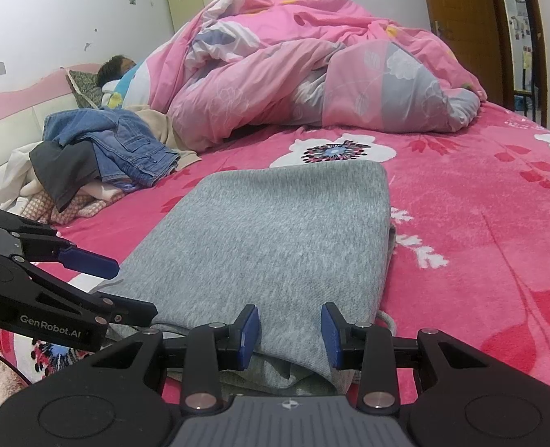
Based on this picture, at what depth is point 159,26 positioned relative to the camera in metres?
1.929

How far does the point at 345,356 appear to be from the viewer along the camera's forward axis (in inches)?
3.48

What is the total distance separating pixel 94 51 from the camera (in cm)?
138.9

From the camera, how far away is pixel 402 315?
0.191 m

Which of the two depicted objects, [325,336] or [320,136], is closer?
[325,336]

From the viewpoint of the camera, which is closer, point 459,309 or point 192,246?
point 459,309

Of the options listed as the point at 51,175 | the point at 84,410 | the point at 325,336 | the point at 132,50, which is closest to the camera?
the point at 84,410

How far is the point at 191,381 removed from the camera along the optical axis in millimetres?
62

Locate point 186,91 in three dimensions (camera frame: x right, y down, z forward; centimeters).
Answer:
(-27.6, -40.9, 86.0)

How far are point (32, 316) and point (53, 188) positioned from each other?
0.619m

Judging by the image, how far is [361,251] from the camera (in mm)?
201

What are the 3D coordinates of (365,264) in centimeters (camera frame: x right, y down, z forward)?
(5.9, 2.7, 19.2)

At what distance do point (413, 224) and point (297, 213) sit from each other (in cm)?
13.1

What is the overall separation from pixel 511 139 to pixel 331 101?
43.7 centimetres

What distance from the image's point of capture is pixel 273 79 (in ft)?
2.351

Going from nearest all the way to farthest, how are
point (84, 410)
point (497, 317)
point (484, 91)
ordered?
1. point (84, 410)
2. point (497, 317)
3. point (484, 91)

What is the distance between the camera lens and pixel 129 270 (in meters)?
0.255

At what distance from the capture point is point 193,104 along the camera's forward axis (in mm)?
758

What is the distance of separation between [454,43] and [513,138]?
1803 millimetres

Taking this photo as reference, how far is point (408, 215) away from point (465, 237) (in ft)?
0.239

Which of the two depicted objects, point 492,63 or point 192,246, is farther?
point 492,63

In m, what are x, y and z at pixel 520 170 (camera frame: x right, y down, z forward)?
(0.395, -0.094, 0.373)

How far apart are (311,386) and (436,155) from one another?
1.613 feet
